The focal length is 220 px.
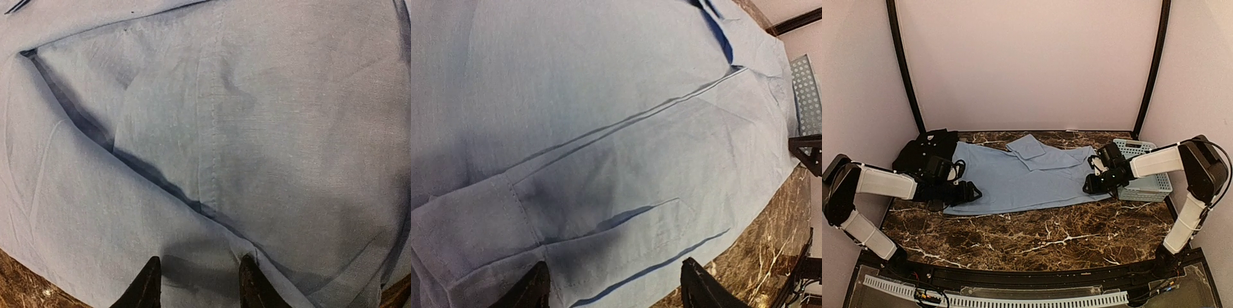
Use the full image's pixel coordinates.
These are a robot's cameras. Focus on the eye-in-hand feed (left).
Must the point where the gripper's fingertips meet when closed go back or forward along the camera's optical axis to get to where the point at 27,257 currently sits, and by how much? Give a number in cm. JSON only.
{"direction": "forward", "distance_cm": 3.2}

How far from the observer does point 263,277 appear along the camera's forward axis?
0.071 meters

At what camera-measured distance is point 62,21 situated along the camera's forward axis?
0.117 metres

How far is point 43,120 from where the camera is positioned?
110 millimetres

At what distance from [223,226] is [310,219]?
0.034 meters

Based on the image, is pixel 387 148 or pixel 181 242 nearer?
pixel 387 148

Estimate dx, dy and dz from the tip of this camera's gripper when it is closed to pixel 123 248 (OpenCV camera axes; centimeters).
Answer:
(-3.7, -0.7, 0.2)

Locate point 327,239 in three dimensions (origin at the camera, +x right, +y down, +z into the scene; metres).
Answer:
(0.051, 0.034, 0.072)

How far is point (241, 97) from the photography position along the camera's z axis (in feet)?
0.263

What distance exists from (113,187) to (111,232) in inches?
0.92

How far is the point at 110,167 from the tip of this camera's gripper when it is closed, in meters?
0.062

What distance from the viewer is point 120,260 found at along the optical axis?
0.097 metres

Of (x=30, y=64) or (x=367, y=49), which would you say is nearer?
(x=367, y=49)

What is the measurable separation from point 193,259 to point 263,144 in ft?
0.183

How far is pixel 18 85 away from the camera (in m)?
0.122

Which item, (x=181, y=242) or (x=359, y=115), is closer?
(x=359, y=115)

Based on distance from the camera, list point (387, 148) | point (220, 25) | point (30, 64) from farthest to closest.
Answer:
point (30, 64) > point (220, 25) > point (387, 148)

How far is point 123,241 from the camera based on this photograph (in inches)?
3.75

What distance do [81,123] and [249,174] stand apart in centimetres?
9.6

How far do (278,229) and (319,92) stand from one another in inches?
2.15

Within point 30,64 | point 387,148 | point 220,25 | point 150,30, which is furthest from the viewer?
point 30,64

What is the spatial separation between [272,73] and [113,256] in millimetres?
111

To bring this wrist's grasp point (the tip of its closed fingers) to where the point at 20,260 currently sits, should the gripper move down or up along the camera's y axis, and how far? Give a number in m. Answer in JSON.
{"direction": "down", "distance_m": 0.039}

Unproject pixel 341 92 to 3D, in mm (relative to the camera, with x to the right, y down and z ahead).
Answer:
(55, -24, 70)

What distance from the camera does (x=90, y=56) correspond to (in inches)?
4.58

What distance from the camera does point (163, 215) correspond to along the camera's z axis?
89 mm

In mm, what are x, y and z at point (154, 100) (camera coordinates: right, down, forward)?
(-20, -23, 93)
